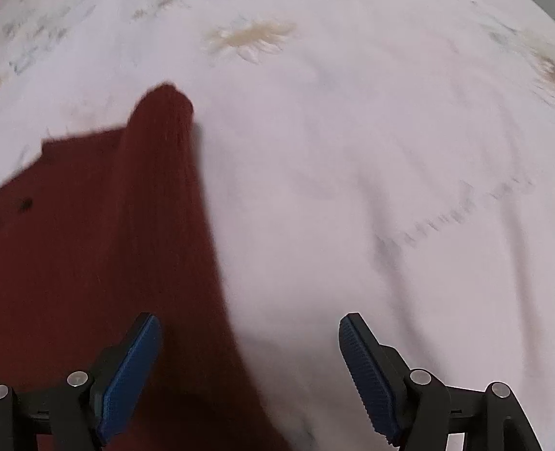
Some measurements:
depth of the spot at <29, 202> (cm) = 19.6
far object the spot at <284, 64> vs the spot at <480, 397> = spot at <284, 64>
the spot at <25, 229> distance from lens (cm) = 18.7
